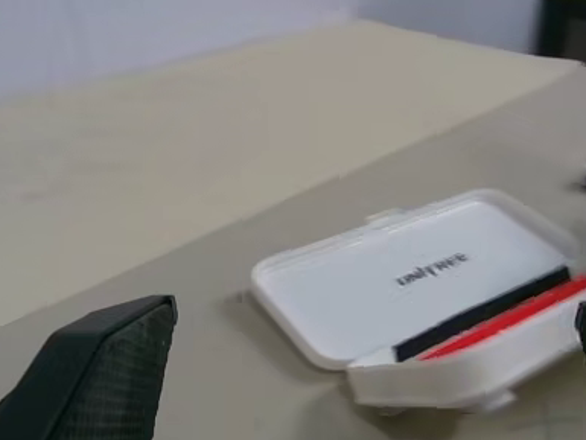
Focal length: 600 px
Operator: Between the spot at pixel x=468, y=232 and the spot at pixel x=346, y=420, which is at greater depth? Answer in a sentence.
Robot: The spot at pixel x=468, y=232, it's more distant.
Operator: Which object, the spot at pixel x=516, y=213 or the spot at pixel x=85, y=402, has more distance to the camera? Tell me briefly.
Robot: the spot at pixel x=516, y=213
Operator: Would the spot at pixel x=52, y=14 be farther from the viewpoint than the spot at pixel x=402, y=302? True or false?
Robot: true
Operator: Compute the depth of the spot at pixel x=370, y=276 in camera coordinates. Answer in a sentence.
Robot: Its depth is about 13.2 inches.
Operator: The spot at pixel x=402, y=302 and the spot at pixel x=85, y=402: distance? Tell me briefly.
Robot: About 10.0 inches apart.
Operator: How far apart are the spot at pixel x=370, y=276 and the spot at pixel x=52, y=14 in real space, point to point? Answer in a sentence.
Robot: That's roughly 23.6 inches.
